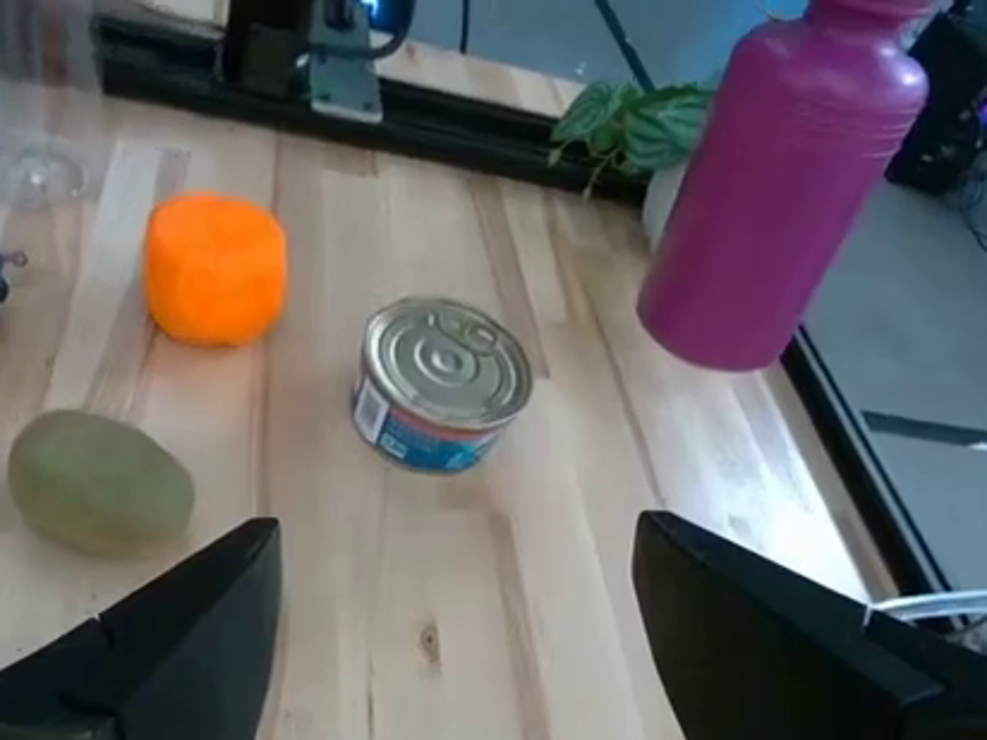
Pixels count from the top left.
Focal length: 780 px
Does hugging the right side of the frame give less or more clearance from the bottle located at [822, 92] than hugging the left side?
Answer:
Less
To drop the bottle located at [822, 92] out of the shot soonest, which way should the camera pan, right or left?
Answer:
Left
